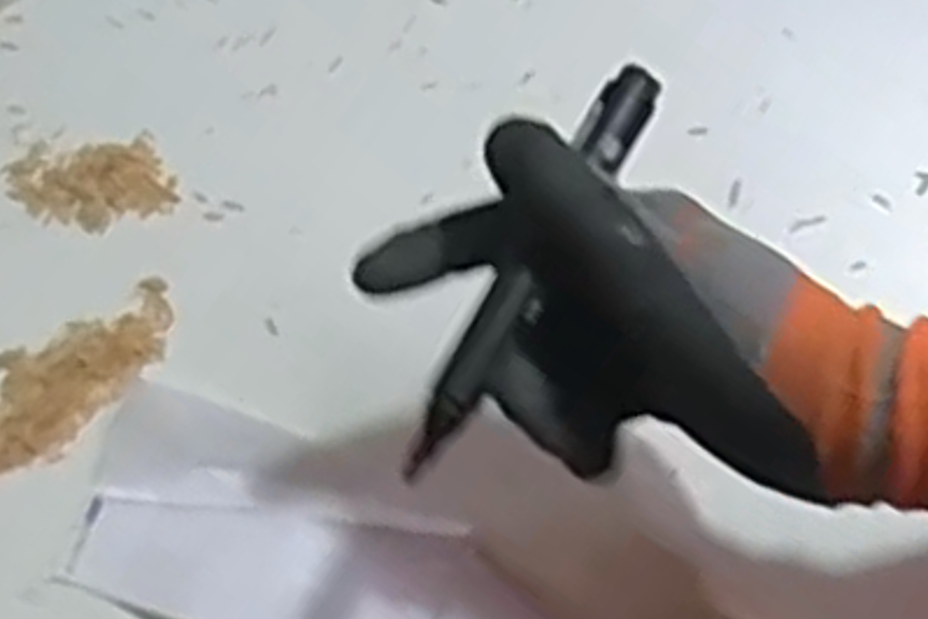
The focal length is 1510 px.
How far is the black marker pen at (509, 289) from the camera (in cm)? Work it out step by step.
Edges: (646, 68), (406, 479)
Real size parallel to the image plane ≈ 13.1 cm
Size in the image = √((646 - 406)² + (479 - 68)²) = 476 px
Distance from the camera = focal length × real size / size in the image = 1510 × 13.1 / 476 = 41.6 cm
